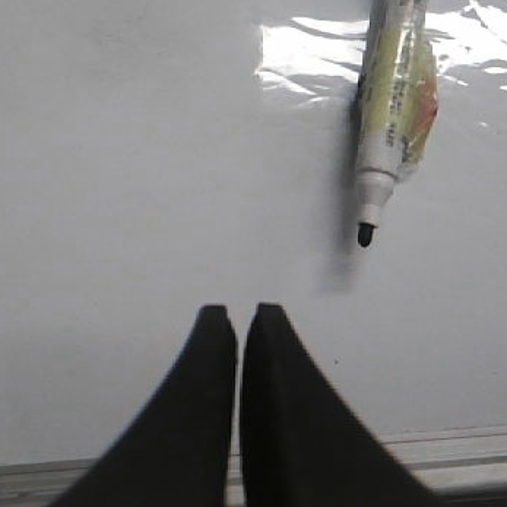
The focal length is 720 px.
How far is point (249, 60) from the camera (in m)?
0.286
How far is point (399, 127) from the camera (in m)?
0.250
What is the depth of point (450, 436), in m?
0.240
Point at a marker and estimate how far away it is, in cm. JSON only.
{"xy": [401, 82], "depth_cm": 25.5}
